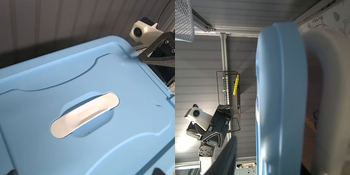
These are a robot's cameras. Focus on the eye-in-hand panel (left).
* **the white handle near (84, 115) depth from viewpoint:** 24 cm
